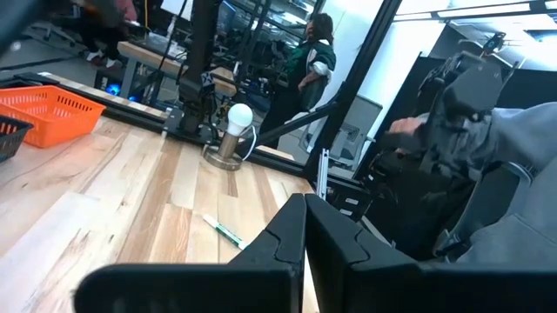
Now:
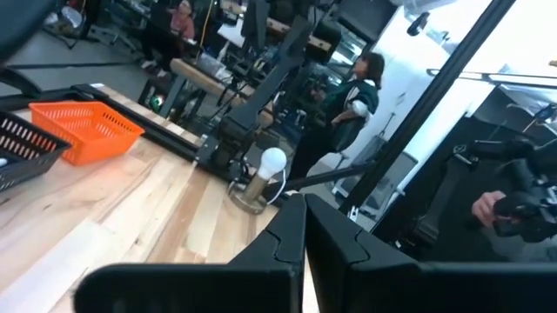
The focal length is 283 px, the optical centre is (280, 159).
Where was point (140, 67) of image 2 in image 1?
[85, 60]
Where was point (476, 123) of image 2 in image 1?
[432, 61]
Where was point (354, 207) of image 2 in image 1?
[325, 149]
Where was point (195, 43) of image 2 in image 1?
[139, 24]
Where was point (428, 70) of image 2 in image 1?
hidden
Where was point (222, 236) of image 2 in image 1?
[204, 190]
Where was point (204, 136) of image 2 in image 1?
[169, 109]
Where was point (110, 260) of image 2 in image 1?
[101, 220]
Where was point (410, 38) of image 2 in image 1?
out of view
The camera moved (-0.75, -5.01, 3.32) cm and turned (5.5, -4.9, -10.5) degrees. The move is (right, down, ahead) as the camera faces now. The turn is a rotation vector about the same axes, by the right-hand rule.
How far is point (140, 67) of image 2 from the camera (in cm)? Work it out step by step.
In image 1: (85, 60)
Lens distortion: small
Without the rotation = (85, 60) rotated by (-5.5, 4.9, 10.5) degrees = (141, 65)
Parallax in y = 65 - 67 = -2 px, too small to triangulate
Depth ≈ 416.8 cm
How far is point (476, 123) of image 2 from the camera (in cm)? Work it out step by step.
In image 1: (432, 61)
Lens distortion: small
Without the rotation = (432, 61) rotated by (-5.5, 4.9, 10.5) degrees = (474, 118)
Parallax in y = 118 - 123 = -5 px, too small to triangulate
Depth ≈ 254.7 cm
